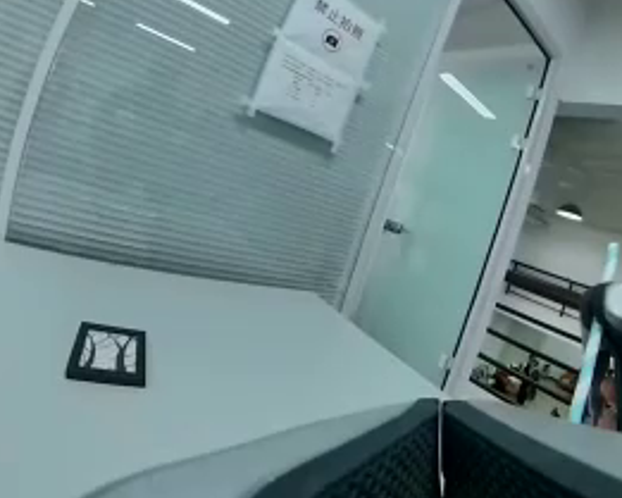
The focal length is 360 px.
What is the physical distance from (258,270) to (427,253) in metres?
1.28

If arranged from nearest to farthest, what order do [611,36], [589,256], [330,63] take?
[330,63] → [611,36] → [589,256]

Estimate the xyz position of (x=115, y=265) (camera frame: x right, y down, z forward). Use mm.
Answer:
(-494, 44, 926)

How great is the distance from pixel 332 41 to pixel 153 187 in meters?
0.68

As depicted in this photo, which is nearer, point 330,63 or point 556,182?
point 330,63

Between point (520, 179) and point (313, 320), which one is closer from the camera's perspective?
point (313, 320)

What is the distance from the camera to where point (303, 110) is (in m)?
1.09

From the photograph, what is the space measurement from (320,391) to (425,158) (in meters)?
1.76

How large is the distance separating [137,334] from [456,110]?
1887 mm

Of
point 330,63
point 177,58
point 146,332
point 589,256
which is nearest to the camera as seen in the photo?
point 146,332

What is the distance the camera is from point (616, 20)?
1436 mm

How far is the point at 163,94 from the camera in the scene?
925mm

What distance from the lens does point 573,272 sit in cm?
470.1

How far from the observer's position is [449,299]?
2.02 meters

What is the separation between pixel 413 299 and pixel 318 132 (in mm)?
1417

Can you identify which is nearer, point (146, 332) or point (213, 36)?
point (146, 332)

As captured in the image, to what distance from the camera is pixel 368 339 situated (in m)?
0.93

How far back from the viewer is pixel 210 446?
445mm

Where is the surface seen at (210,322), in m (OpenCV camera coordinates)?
(-0.214, 0.155, 0.792)

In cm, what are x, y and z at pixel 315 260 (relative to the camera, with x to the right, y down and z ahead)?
(1.5, 4.2, 129.6)

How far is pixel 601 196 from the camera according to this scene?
4.44 metres

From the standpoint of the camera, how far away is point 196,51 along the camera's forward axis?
921mm

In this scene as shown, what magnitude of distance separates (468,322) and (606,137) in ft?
12.63
